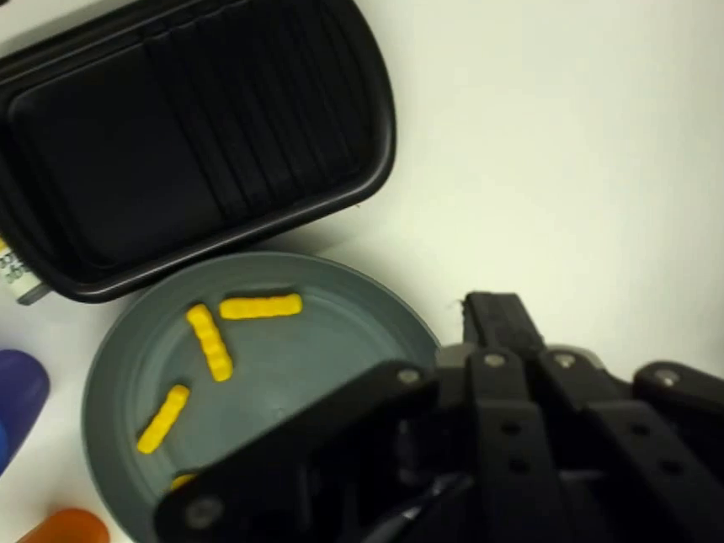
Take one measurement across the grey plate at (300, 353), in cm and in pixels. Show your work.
True span ≈ 22.6 cm
Opposite edges: (89, 462), (367, 277)
Span in pixels = √((367 − 89)² + (462 − 277)²) = 334 px
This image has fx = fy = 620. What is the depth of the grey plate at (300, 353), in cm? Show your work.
Distance = focal length × true span ÷ span in pixels = 620 × 22.6 ÷ 334 = 42.0 cm
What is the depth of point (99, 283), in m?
0.393
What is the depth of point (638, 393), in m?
0.120
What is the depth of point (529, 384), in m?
0.125
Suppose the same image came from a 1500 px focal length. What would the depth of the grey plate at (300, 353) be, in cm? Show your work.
Distance = focal length × true span ÷ span in pixels = 1500 × 22.6 ÷ 334 = 101.5 cm
